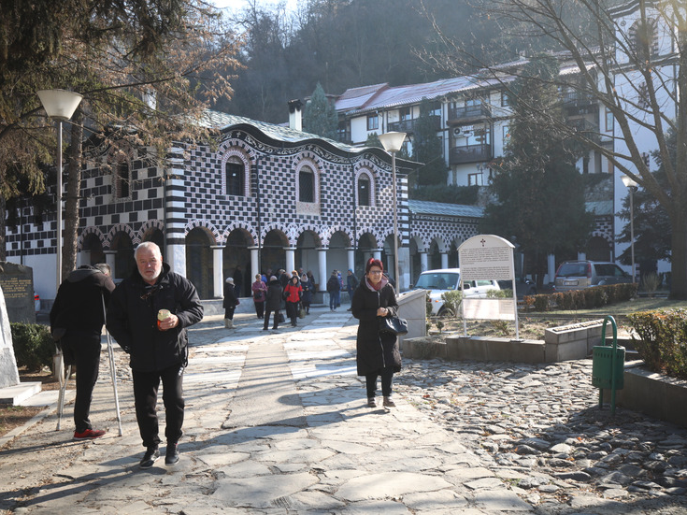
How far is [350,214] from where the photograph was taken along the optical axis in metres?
30.1

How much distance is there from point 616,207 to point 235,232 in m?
22.2

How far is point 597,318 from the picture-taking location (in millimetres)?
15083

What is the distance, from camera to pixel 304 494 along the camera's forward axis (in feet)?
14.6

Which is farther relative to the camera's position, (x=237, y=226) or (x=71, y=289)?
(x=237, y=226)

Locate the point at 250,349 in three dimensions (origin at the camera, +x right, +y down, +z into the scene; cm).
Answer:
(-185, 182, 1355)

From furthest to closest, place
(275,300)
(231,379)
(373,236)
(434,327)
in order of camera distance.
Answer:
1. (373,236)
2. (275,300)
3. (434,327)
4. (231,379)

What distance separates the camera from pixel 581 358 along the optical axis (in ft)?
34.4

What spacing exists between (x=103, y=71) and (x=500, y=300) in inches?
336

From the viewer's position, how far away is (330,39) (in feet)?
216

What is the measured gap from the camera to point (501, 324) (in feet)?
40.8

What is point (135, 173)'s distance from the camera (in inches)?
970

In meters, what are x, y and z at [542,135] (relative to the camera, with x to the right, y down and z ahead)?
(8.71, -5.32, 30.26)

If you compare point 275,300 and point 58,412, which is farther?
point 275,300

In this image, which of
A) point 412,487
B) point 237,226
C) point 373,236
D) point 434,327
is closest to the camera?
point 412,487

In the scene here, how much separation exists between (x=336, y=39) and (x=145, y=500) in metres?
65.5

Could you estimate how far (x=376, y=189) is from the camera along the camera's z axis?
103 ft

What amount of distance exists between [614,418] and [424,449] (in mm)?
2073

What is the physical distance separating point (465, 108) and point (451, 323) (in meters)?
36.3

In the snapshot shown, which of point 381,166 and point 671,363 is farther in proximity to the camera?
point 381,166

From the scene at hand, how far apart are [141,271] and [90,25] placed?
3.13 meters

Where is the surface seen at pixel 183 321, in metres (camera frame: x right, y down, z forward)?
(-1.22, 0.49, 5.21)

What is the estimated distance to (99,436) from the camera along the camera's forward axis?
6.25 metres
